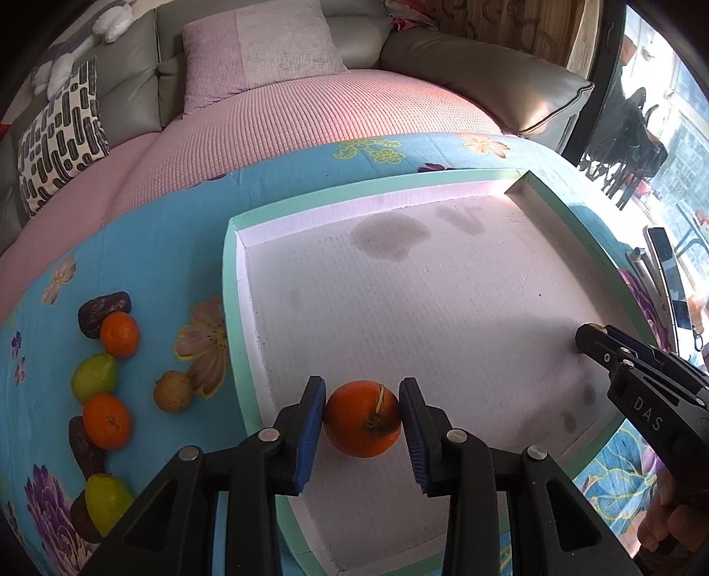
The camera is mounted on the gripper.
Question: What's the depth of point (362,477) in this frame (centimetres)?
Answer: about 12.2 centimetres

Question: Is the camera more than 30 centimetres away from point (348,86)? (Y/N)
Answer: Y

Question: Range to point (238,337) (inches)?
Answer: about 5.2 inches

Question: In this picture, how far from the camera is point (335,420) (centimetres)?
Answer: about 11.1 centimetres

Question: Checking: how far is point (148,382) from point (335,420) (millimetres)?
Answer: about 142 millimetres

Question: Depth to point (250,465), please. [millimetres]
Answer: about 63 millimetres

